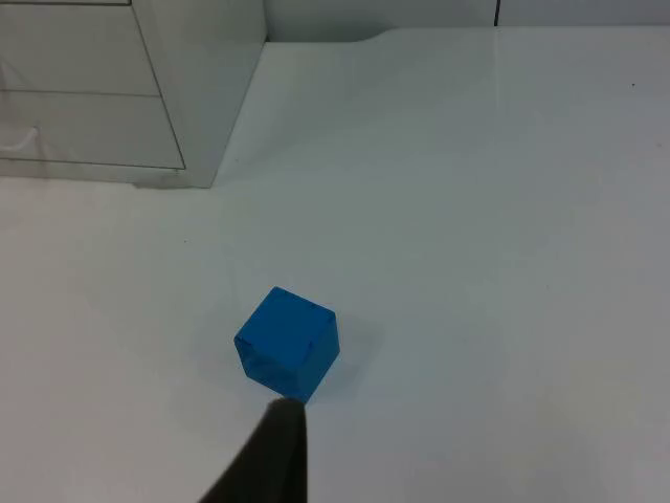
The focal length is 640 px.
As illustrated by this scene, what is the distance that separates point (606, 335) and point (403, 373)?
14.4cm

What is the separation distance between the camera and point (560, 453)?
1.289 ft

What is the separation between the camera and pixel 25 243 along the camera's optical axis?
545mm

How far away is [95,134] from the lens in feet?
1.79

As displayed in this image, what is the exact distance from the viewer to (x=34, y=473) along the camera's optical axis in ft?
1.34

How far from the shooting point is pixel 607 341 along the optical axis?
44.4 cm

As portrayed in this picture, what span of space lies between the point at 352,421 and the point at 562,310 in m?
0.17

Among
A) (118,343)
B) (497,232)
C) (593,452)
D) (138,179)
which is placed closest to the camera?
(593,452)

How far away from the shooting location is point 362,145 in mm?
603

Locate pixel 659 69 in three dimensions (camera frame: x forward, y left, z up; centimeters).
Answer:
(65.0, -32.8, 20.3)

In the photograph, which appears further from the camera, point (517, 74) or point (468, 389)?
point (517, 74)

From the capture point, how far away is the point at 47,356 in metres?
0.47

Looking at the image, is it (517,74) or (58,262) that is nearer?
(58,262)

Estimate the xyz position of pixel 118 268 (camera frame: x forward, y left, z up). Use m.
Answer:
(0.520, 0.174, 0.001)

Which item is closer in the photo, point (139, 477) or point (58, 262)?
point (139, 477)

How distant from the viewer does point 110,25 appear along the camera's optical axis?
462 millimetres

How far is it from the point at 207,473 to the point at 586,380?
0.829 feet

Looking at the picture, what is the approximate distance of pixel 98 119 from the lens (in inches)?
20.97

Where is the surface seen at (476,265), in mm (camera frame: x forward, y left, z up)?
(497, -111, 3)

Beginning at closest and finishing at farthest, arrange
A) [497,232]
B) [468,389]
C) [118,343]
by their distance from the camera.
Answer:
1. [468,389]
2. [118,343]
3. [497,232]

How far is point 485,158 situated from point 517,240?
10.3cm

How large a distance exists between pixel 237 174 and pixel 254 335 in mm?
221

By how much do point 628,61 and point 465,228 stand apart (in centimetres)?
30.1
